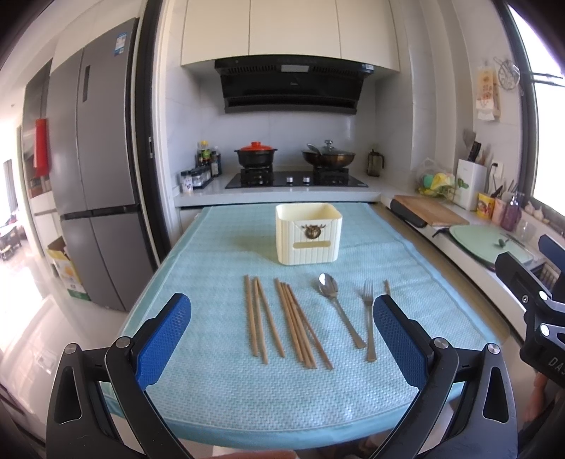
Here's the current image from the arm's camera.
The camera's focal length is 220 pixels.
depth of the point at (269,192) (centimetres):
98
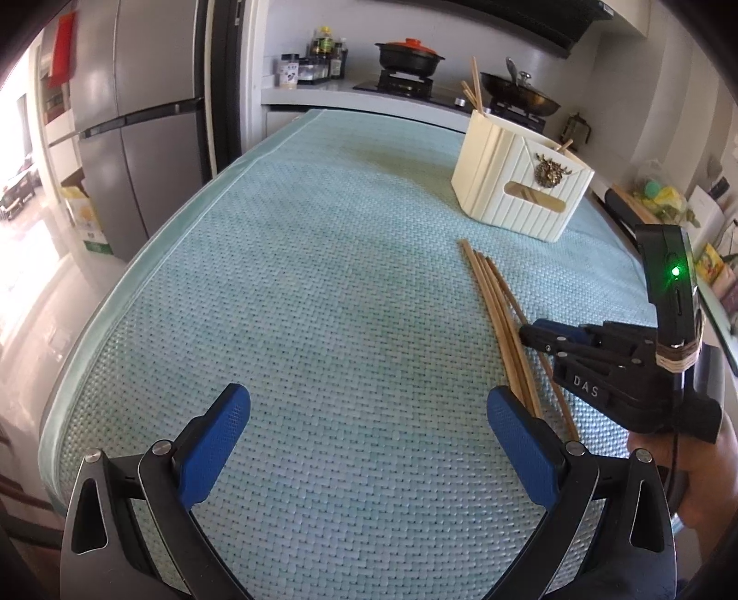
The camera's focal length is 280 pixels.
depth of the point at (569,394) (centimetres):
18
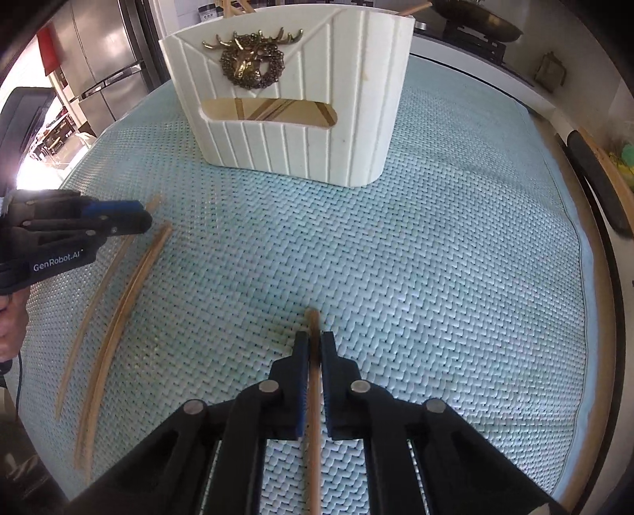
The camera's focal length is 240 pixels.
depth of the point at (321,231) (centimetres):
15
